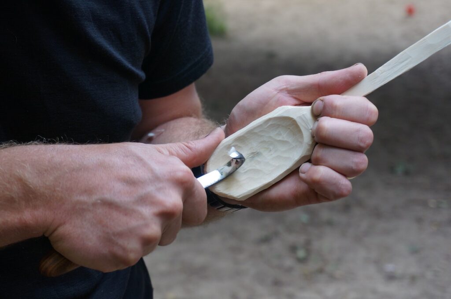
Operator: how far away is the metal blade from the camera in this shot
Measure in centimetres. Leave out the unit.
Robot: 58.4
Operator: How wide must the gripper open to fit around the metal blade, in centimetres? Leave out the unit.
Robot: 1.0
